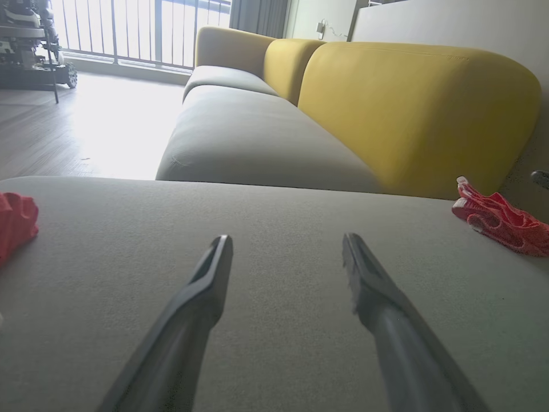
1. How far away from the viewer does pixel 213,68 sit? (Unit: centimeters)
roughly 231.5 cm
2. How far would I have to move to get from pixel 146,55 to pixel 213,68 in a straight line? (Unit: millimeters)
roughly 1787 mm
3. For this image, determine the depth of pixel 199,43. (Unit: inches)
roughly 103.0 in
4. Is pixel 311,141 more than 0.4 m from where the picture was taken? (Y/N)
Y
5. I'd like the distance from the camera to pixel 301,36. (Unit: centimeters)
roughly 269.2 cm
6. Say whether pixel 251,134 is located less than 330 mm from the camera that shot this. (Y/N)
N
